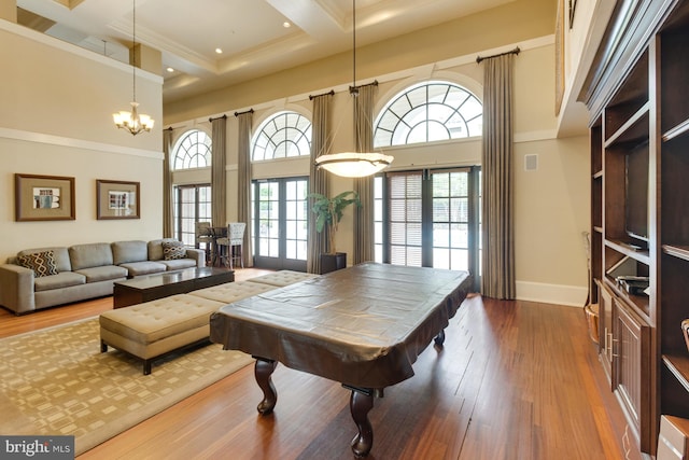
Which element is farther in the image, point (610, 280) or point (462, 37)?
point (462, 37)

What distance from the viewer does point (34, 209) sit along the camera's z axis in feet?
17.4

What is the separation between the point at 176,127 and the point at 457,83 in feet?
26.1

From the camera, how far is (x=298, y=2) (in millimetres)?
5234

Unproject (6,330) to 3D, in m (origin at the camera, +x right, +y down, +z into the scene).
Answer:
(-3.94, 1.17, 3.79)

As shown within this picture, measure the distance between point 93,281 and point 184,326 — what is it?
10.6 ft

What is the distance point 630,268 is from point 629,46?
6.10 feet

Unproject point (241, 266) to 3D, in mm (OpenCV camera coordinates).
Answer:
(-2572, 916, 8133)

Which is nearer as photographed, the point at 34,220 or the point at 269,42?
the point at 34,220

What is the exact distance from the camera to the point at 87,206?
5.99m

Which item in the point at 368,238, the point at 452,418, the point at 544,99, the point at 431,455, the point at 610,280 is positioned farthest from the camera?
the point at 368,238

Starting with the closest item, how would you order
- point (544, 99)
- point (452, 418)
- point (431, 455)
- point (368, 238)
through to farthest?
point (431, 455) < point (452, 418) < point (544, 99) < point (368, 238)

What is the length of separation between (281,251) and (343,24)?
4948 mm

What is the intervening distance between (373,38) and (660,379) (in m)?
6.46

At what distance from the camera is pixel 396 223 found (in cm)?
617

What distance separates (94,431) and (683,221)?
347 cm

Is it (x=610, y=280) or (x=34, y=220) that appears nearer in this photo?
(x=610, y=280)

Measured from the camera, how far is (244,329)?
1.96 m

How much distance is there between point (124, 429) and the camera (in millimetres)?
2043

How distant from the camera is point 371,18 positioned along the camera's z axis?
228 inches

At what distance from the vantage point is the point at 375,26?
19.2 ft

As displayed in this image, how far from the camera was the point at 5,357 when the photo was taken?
9.99 feet

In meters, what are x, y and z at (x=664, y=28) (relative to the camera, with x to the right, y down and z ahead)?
(1.56, -0.98, 1.58)
